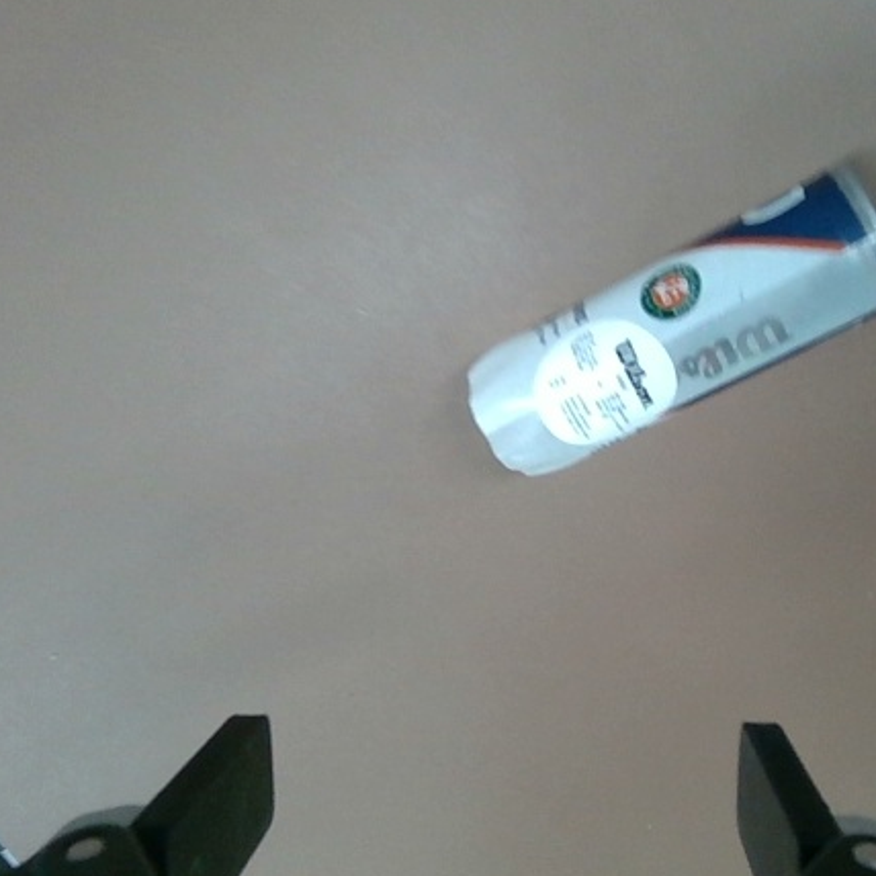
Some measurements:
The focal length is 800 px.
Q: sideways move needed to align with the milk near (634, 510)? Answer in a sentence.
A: I can't find the milk in this picture.
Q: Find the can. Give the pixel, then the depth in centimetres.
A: (684, 353), 37.7 centimetres
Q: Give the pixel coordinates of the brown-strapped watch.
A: I don't see a brown-strapped watch.
